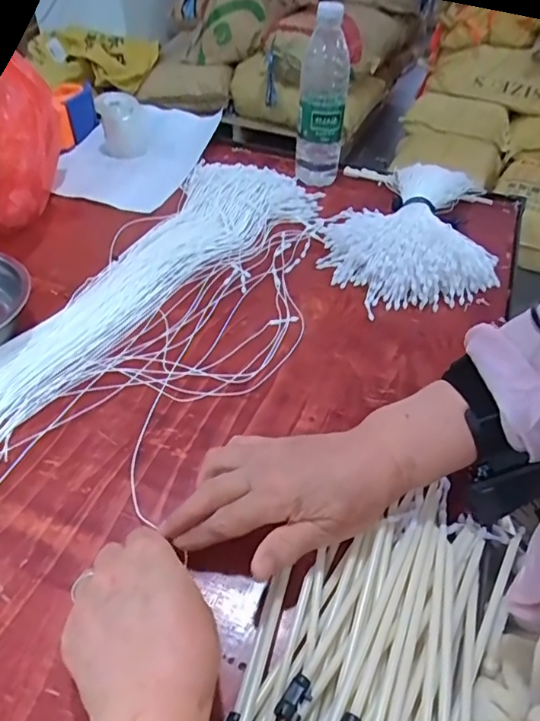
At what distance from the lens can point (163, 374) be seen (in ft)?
1.587

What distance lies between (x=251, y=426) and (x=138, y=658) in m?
0.231

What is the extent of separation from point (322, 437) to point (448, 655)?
0.150m

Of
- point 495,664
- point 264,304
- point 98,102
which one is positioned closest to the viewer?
point 495,664

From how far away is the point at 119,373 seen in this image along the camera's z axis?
19.10 inches

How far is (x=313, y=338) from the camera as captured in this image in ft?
1.715

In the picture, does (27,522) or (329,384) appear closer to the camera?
(27,522)

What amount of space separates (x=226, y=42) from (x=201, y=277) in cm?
234.7

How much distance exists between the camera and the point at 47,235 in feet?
2.167

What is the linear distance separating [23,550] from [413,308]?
43.0 centimetres

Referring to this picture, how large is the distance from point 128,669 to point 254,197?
0.588 m

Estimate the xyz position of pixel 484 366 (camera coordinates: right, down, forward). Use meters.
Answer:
(0.141, 0.004, 0.337)

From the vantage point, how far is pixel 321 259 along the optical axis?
62.0 centimetres

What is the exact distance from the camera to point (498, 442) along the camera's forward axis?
0.336 metres

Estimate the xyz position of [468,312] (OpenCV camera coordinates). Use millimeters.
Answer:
(217, -52, 563)

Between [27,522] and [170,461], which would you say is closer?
[27,522]

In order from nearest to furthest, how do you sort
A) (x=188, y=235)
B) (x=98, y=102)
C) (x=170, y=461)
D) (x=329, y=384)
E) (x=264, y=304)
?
(x=170, y=461)
(x=329, y=384)
(x=264, y=304)
(x=188, y=235)
(x=98, y=102)

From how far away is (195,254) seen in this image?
61.7 centimetres

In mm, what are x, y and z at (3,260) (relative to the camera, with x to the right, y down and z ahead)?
(-268, -100, 528)

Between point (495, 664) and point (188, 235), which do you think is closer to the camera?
point (495, 664)

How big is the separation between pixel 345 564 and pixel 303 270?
36.1 centimetres

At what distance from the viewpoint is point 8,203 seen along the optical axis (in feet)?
2.061

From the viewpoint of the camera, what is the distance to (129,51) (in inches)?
99.11
